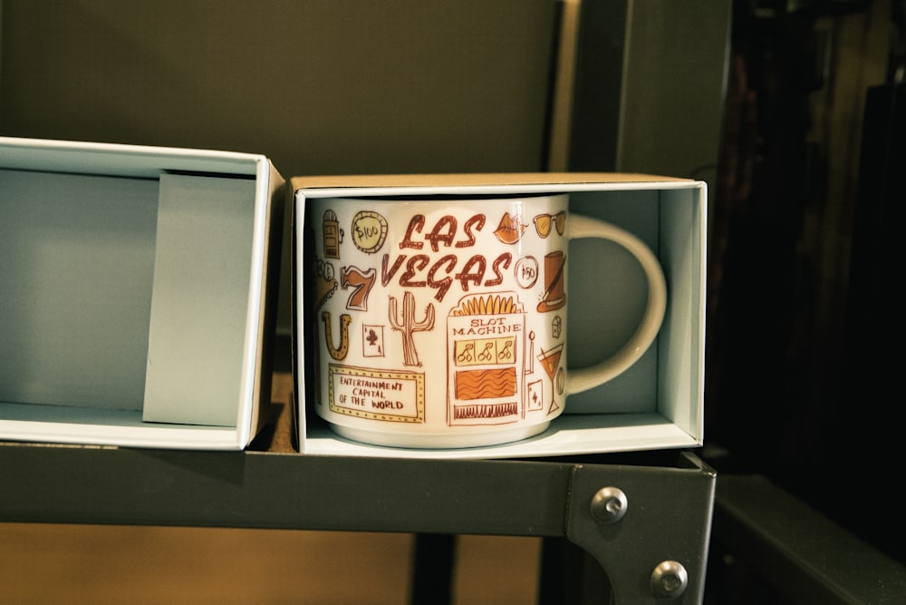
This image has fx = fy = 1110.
Range to the white gift box located at <592, 311>? Measure in centimeters.
41.8
Say how far the white gift box located at <592, 311> is from the mug handle located at <648, 317>. Measure in centimeters.
3.0
depth of the spot at pixel <169, 306>
Measure in centimeters.
37.2
